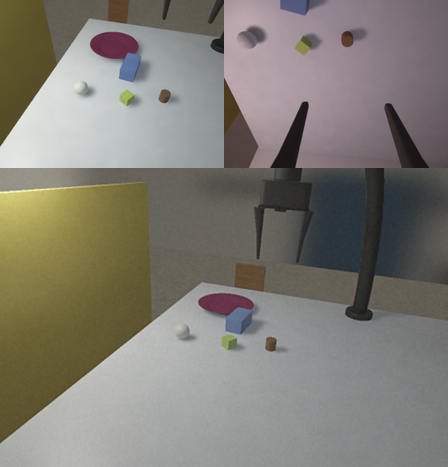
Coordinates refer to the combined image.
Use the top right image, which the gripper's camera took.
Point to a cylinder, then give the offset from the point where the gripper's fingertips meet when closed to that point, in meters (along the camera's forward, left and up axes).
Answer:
[347,38], offset (0.166, -0.015, 0.132)

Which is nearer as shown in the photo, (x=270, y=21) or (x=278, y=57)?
(x=270, y=21)

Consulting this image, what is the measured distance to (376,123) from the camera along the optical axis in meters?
0.61

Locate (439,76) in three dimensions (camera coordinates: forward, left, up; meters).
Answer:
(0.434, -0.319, 0.024)

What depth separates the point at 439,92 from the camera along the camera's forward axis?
478mm

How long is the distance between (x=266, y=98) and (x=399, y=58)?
47.4 cm

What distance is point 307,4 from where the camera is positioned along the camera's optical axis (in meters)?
0.29

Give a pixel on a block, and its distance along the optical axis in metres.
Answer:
[303, 46], 0.349 metres

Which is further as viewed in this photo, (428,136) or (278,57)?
(428,136)

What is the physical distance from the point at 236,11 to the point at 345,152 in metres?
0.79

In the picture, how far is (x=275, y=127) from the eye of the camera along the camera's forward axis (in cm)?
64.8

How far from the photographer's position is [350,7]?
31.6 cm

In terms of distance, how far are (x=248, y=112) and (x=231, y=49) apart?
290 mm

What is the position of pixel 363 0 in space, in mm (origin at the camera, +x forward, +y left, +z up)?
(307, -59, 182)

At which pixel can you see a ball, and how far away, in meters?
[246, 40], 0.333 meters

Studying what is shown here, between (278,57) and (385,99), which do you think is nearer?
(278,57)

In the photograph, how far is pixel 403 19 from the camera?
330mm

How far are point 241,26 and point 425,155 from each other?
102.6 centimetres

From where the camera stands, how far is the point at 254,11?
1.072ft

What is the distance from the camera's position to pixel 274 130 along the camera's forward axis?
0.67 metres
